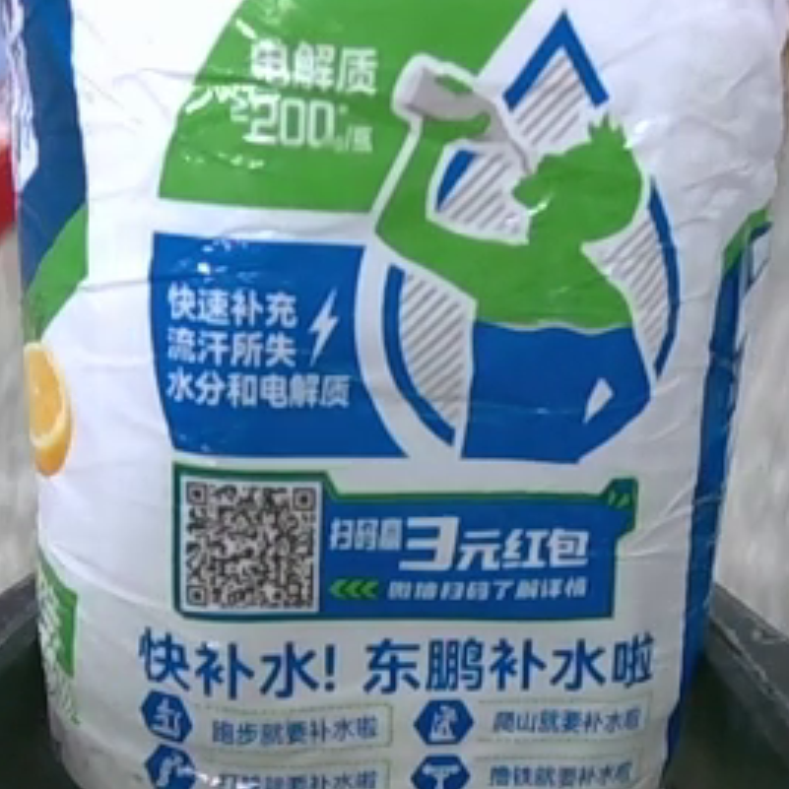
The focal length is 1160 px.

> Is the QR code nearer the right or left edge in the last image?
left
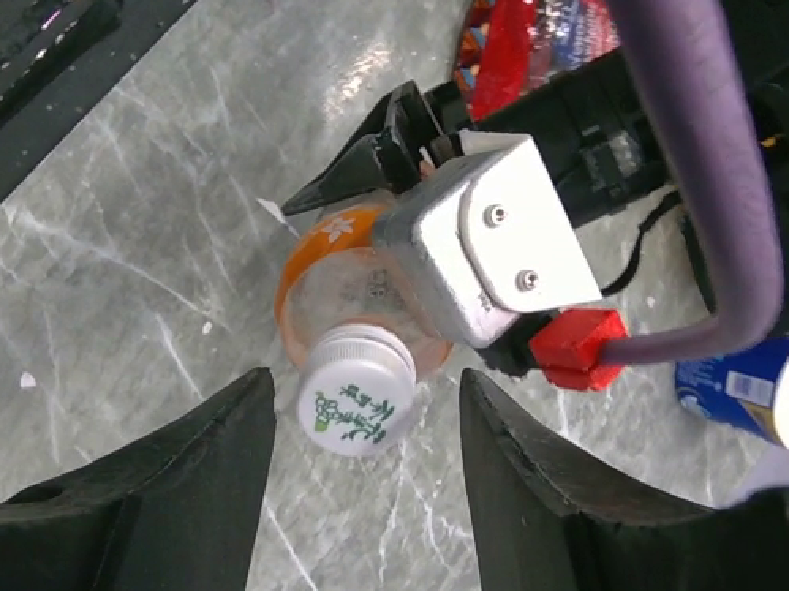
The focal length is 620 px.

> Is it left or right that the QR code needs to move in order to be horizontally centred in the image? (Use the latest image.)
left
